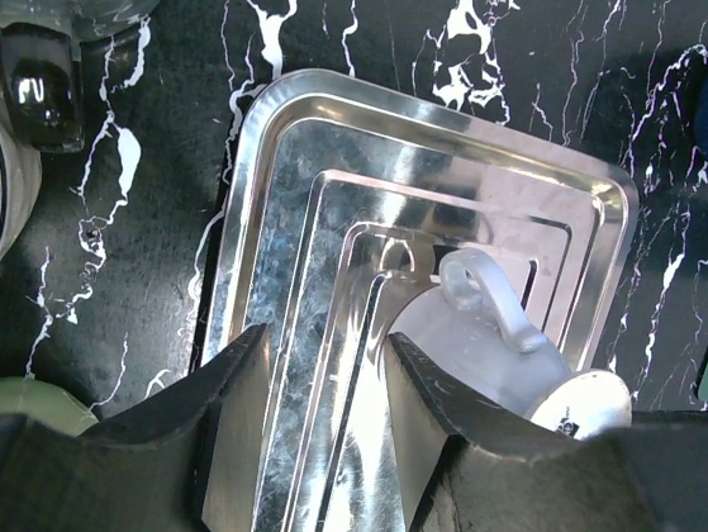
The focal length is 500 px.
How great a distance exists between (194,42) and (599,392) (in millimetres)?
219

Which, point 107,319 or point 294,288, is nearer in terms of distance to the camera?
point 107,319

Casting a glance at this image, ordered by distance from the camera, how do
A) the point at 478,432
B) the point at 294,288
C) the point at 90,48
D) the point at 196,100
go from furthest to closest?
the point at 294,288
the point at 196,100
the point at 90,48
the point at 478,432

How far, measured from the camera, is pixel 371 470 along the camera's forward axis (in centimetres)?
29.0

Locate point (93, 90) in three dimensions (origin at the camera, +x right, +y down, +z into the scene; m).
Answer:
(-0.101, -0.068, 0.187)

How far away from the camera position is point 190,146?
207 mm

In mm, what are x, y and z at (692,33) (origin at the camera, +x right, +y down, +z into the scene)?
(211, -145, 316)

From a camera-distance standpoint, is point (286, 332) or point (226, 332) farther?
point (286, 332)

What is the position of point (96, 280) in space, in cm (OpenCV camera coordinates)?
(-10.9, 0.6, 20.4)

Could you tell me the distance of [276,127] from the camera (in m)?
0.215

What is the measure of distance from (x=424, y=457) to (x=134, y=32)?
18.7 centimetres

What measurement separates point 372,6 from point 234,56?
0.069 metres

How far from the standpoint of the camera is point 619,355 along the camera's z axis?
36.4cm

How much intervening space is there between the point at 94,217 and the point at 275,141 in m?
0.082

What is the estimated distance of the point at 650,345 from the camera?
14.83 inches

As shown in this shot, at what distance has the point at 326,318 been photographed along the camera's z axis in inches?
9.97

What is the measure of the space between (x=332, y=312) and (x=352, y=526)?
0.461 ft

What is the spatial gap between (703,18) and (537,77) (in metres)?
0.136

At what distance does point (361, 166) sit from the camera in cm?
24.2

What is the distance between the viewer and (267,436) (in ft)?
0.836

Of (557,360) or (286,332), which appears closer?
(557,360)

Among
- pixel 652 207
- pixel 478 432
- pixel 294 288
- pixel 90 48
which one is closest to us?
pixel 478 432

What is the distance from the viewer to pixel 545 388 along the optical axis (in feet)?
0.682
